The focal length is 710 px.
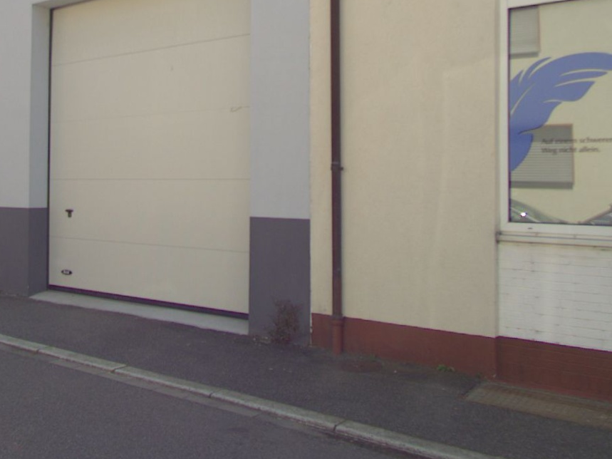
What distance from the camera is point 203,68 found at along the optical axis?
751 centimetres

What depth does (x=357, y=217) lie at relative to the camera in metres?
6.38

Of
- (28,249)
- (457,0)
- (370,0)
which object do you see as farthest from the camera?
(28,249)

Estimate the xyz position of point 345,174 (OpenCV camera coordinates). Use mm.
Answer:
(322, -467, 6313)

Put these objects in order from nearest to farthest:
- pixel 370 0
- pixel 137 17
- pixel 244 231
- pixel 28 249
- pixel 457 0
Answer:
pixel 457 0
pixel 370 0
pixel 244 231
pixel 137 17
pixel 28 249

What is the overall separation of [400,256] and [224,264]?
204 cm

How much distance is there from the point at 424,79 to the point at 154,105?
3.23 m

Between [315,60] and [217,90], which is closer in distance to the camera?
[315,60]

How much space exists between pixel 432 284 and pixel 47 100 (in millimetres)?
5419

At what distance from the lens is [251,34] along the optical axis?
7.21 metres

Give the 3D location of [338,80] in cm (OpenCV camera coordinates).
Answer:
(28, -127, 635)

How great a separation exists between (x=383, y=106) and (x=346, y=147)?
46cm

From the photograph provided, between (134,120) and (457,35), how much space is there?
3.83m

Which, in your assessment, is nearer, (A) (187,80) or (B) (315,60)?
(B) (315,60)

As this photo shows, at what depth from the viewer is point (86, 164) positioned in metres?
8.44

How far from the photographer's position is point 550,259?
573 cm

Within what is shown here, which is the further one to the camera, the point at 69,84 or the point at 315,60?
the point at 69,84

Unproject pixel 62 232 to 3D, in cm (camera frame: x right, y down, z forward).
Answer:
(-309, 6, 871)

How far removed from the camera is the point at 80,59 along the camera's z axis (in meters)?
8.46

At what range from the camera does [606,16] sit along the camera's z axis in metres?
5.49

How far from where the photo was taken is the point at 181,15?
770 cm

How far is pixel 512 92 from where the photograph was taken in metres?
5.79

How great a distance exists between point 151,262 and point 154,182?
88 centimetres
